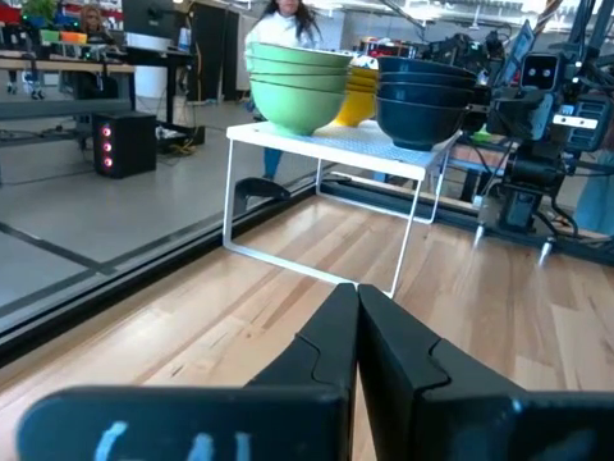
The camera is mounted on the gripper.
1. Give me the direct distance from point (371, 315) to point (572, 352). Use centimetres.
42.9
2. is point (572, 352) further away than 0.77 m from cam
no
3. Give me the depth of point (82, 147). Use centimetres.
408.1
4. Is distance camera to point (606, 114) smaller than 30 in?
yes
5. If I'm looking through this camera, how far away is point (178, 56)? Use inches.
158.9
